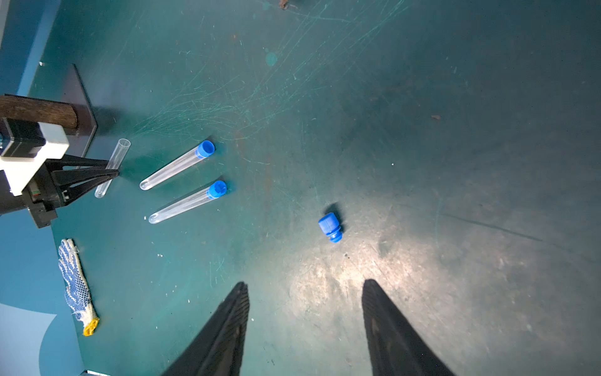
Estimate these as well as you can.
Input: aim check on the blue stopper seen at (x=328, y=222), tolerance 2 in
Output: Yes.
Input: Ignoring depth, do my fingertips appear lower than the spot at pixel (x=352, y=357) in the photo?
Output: No.
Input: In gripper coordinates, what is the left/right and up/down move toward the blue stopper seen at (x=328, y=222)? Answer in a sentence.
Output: Aligning the claw with the blue stopper seen at (x=328, y=222) in the tool frame takes 0.9 in right and 0.8 in down.
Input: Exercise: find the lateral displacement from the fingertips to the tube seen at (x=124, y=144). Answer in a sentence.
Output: Measured left/right from the fingertips, the tube seen at (x=124, y=144) sits 11.3 in left.
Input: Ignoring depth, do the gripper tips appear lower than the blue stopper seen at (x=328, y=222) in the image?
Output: Yes.
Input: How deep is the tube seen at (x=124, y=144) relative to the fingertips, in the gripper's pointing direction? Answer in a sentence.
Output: The approach depth from the fingertips to the tube seen at (x=124, y=144) is about 10.2 in.
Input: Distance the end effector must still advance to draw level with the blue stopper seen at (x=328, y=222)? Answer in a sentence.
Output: The approach depth from the fingertips to the blue stopper seen at (x=328, y=222) is about 3.0 in.
